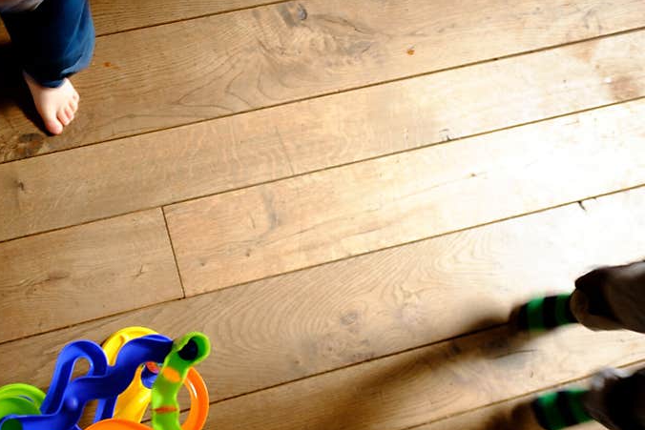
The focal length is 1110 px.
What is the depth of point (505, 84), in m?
1.872
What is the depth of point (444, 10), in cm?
187.9
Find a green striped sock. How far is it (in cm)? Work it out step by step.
Position in the image: (546, 313)
Edge pixels: (517, 319), (570, 308)
Size in pixels = sqrt((570 - 517)^2 + (319 - 308)^2) = 54 px
Actual size ≈ 8.6 cm
Distance = focal length * actual size / size in pixels = 1110 * 8.6 / 54 = 176.8 cm
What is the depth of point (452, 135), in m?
1.846
